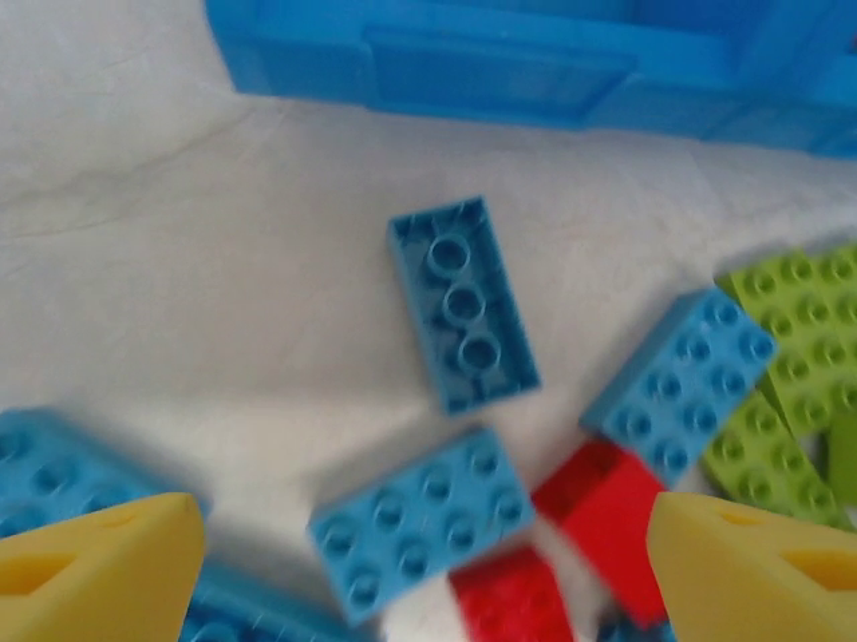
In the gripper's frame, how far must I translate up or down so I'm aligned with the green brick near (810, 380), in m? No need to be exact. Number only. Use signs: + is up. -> -0.03
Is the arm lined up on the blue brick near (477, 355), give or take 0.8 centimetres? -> No
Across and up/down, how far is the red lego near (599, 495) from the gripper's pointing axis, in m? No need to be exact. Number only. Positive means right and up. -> [+0.05, -0.04]
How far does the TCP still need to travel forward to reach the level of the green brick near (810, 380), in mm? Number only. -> 91
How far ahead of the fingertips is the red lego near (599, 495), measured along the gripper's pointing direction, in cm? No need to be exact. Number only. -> 5
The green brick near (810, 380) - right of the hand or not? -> Yes
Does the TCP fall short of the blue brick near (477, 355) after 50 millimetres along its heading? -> Yes
